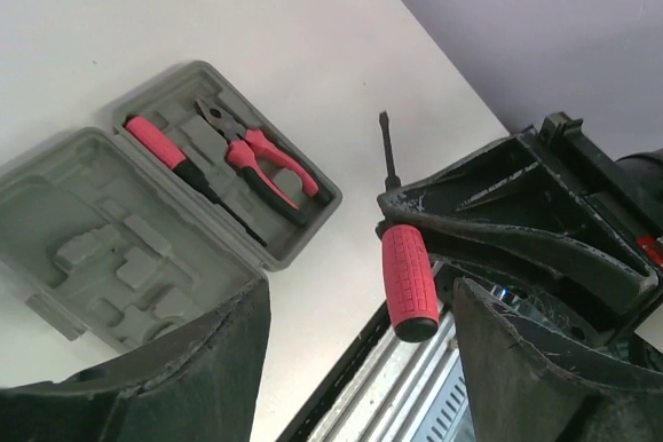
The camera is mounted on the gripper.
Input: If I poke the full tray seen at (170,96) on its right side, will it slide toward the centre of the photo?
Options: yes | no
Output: no
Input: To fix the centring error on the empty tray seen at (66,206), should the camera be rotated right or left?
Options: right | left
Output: left
